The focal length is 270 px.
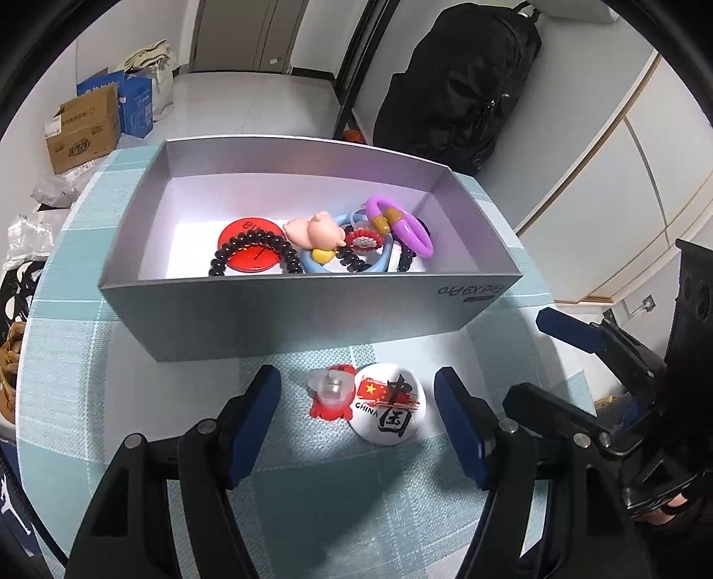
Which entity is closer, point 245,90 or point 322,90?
point 245,90

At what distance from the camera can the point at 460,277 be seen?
0.346 ft

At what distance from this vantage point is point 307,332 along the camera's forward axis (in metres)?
0.114

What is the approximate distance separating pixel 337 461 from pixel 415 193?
0.572 ft

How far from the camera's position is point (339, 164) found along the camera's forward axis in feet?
0.487

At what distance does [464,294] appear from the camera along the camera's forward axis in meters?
0.121

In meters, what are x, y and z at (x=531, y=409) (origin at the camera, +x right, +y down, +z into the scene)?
(0.069, 0.042, 0.086)

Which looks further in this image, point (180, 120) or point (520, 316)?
point (180, 120)

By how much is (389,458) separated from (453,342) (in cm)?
8.4

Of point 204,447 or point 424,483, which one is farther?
point 424,483

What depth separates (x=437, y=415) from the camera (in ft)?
0.446

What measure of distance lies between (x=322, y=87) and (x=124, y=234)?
2165 millimetres

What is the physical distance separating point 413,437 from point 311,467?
0.175 ft

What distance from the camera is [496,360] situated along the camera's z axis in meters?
0.169

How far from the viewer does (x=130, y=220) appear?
0.074 meters

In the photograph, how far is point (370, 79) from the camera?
3.122 feet

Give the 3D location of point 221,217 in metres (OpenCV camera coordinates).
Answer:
(-0.085, -0.055, 0.154)
